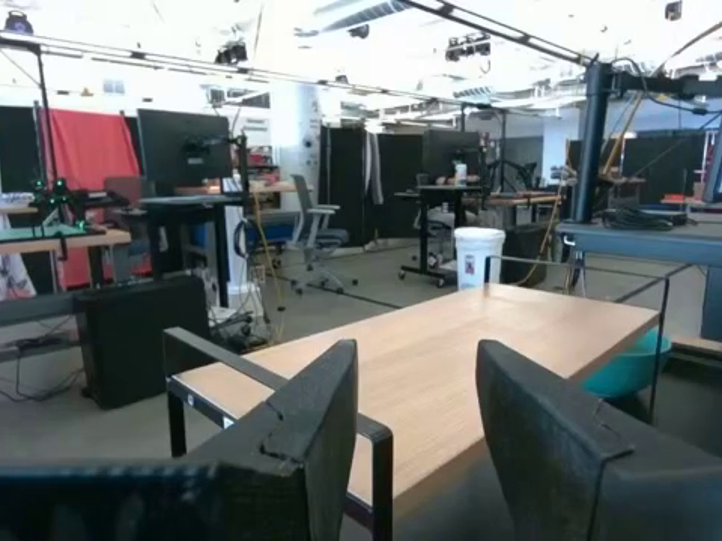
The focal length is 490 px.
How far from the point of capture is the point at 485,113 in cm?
504.7

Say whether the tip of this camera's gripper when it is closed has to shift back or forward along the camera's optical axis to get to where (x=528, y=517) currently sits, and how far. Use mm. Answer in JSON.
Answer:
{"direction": "back", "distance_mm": 32}

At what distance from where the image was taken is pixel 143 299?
2.46m

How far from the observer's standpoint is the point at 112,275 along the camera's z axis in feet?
9.10

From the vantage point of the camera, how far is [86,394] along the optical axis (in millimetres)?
2549

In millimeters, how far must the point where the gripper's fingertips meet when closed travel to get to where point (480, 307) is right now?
404

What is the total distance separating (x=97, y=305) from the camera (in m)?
2.32

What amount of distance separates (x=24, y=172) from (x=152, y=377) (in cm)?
230.2

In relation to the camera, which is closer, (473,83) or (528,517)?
(528,517)

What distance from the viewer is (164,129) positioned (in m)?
2.93

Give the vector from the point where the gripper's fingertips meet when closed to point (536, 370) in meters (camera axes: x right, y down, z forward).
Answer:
(0.018, -0.002, -0.023)

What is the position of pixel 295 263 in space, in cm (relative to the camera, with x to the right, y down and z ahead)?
(-64.2, -6.6, 482.9)

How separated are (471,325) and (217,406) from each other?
0.775 feet

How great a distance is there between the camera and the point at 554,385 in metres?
0.08

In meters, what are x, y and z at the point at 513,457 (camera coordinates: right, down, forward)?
(0.026, 0.032, 0.083)

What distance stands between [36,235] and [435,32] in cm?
428.7

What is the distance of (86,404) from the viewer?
7.985ft

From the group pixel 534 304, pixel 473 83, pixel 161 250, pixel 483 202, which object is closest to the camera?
pixel 534 304

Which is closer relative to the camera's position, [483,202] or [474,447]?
[474,447]

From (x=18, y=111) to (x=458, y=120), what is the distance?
3.94 m

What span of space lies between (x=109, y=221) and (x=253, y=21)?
9.748 feet

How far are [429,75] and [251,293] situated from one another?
3.15m

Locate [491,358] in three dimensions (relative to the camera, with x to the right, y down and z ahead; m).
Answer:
(0.025, 0.017, 0.094)

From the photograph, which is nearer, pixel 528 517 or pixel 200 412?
pixel 528 517

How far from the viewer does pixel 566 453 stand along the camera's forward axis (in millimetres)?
65

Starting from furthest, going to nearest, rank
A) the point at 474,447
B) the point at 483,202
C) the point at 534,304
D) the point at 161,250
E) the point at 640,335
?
the point at 483,202, the point at 161,250, the point at 534,304, the point at 640,335, the point at 474,447

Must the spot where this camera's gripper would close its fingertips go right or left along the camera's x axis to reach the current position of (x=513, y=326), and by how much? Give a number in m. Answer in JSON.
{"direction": "right", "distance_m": 0.122}
